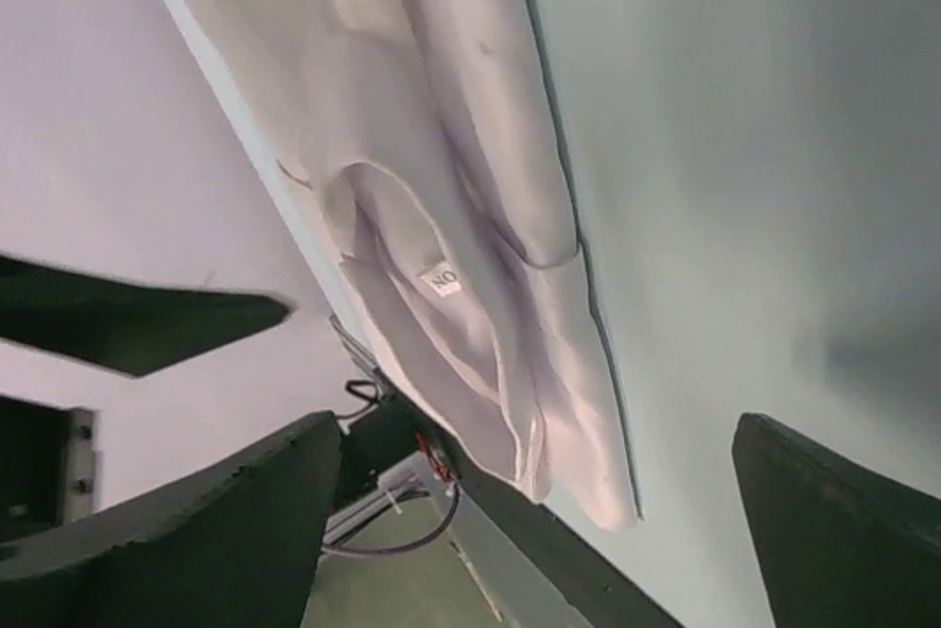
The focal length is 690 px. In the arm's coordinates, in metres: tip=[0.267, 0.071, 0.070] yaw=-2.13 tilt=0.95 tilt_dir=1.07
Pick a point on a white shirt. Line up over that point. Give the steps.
White shirt: at (448, 214)
Where the gripper would land: (731, 297)
Error right in the image ≈ -0.089 m
Error up in the image ≈ -0.024 m, ignoring height (the point only appears above the landing spot because of the viewpoint)
Image right, in the arm's axes = (cos(yaw), sin(yaw)) = (cos(-2.13), sin(-2.13)) = (-0.531, -0.848)
Image up, in the arm's axes = (-sin(yaw), cos(yaw)) = (0.848, -0.531)
Move = error right × image right + error up × image up = -0.089 × (-0.531, -0.848) + (-0.024) × (0.848, -0.531) = (0.027, 0.088) m
Goal = tip + move = (0.267, 0.071) + (0.027, 0.088) = (0.294, 0.159) m
Length of the move = √(0.027² + 0.088²) = 0.092 m
Lined up before moving (within 0.02 m)? 0.092 ≥ 0.02, so no
